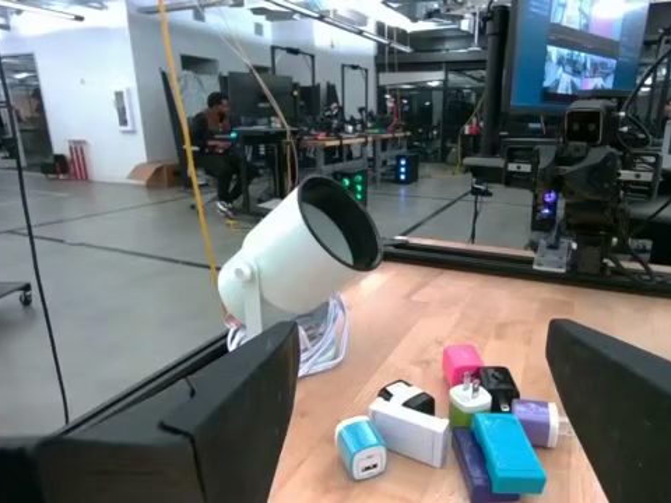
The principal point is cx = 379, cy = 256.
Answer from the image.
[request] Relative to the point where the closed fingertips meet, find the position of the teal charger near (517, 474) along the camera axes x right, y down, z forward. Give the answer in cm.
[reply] 8.1, 12.5, 18.8
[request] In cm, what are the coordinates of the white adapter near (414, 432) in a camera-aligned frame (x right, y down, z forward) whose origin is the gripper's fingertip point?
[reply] 1.6, 11.4, 23.3
